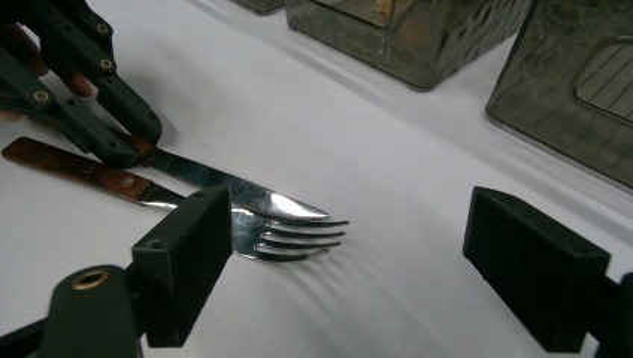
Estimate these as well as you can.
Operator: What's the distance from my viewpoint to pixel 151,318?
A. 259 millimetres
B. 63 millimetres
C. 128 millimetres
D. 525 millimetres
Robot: B.
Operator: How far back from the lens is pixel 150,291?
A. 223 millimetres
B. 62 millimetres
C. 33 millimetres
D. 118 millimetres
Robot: B.
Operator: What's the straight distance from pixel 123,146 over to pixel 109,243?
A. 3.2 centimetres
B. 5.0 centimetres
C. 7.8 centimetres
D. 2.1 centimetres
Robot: B.
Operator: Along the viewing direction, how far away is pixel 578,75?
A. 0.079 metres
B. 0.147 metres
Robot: B.
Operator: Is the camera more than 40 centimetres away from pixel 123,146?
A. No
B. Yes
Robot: A.
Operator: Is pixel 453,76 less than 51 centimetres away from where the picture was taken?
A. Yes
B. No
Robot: A.
